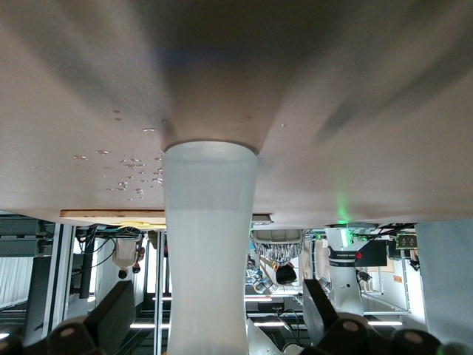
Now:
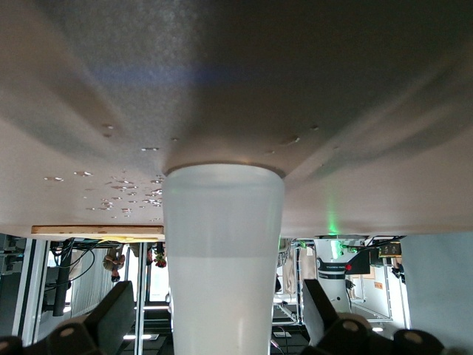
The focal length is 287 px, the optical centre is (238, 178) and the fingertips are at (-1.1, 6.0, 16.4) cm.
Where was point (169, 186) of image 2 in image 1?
[166, 159]
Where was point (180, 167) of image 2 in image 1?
[174, 145]
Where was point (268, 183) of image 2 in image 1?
[242, 156]
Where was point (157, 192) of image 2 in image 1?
[161, 170]
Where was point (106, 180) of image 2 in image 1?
[120, 158]
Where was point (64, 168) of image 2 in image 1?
[88, 147]
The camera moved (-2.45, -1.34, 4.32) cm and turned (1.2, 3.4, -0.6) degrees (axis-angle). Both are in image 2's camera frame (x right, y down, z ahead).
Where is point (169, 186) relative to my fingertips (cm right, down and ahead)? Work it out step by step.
Same point in image 1: (166, 159)
Lens distortion: small
Without the rotation = (166, 159) rotated by (-1.2, -3.4, 0.6) degrees = (148, 164)
Disparity in y = 164 - 186 = -22 px
Pixels from centre = 164 - 178 = -14 px
Depth = (focal length · move down - pixels from centre · move ahead) / disparity = (287 · (-1.34) - (-14) · 4.32) / (-22) = (-384.58 - (-60.48)) / (-22) = -324.1 / (-22) = 14.7 cm
Right of the camera = (x - centre x) · depth / focal length = (169 - 238) · 14.7 / 287 = -3.5 cm
Down from the camera = (y - centre y) · depth / focal length = (186 - 178) · 14.7 / 287 = 0.4 cm
Offset = (right, down, depth) - fingertips = (-3.5, 0.4, 14.7) - (-1.1, 6.0, 16.4) = (-2.4, -5.6, -1.7) cm
Between the fingers? no
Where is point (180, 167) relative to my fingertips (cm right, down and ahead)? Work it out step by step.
Same point in image 1: (174, 145)
Lens distortion: small
Without the rotation = (174, 145) rotated by (-1.2, -3.4, 0.6) degrees = (156, 150)
Disparity in x = 156 - 180 = -24 px
Pixels from centre = 156 - 238 = -82 px
Depth = (focal length · move right - pixels from centre · move ahead) / disparity = (287 · (-2.45) - (-82) · 4.32) / (-24) = (-703.15 - (-354.24)) / (-24) = -348.91 / (-24) = 14.5 cm
Right of the camera = (x - centre x) · depth / focal length = (180 - 238) · 14.5 / 287 = -2.9 cm
Down from the camera = (y - centre y) · depth / focal length = (167 - 178) · 14.5 / 287 = -0.6 cm
Offset = (right, down, depth) - fingertips = (-2.9, -0.6, 14.5) - (-1.1, 6.0, 16.4) = (-1.8, -6.6, -1.9) cm
Between the fingers? no
